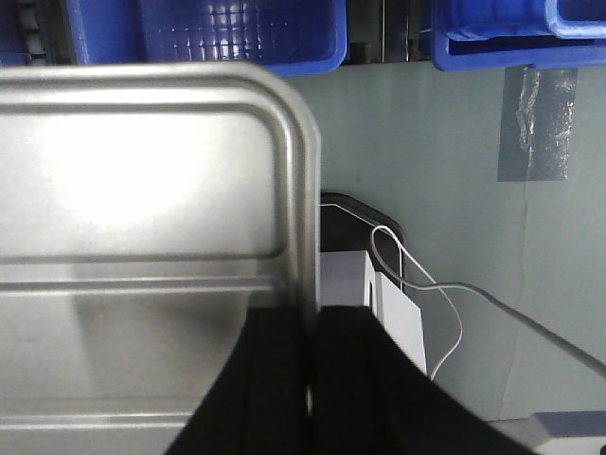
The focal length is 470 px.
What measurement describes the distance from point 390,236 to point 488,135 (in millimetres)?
302

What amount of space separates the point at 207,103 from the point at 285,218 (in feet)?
0.12

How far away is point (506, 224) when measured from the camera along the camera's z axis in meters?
1.02

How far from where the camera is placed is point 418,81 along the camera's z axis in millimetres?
938

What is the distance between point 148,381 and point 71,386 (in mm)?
27

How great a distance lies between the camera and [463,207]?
100.4cm

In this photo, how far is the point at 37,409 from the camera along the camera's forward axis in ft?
0.53

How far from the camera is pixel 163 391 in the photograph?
0.15m

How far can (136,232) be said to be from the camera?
13.1 centimetres

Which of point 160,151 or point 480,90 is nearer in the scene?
point 160,151

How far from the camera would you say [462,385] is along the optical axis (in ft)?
4.09

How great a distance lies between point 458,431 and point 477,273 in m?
1.10

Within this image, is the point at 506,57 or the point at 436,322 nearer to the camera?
the point at 506,57

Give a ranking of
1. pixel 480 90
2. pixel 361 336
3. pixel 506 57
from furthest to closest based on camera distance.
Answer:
pixel 480 90
pixel 506 57
pixel 361 336

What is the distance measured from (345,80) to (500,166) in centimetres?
37.9

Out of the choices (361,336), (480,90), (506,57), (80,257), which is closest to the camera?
(361,336)

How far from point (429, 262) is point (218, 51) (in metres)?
0.65

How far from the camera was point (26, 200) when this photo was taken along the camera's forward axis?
0.13 metres

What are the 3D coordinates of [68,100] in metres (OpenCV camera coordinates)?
(-0.058, -0.028, 0.116)

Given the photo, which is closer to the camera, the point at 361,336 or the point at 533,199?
the point at 361,336

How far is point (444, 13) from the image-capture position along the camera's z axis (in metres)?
0.52

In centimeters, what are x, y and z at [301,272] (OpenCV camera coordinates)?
(-0.1, 1.7, 12.7)

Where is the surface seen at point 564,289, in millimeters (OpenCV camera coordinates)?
(599, 181, 1076)
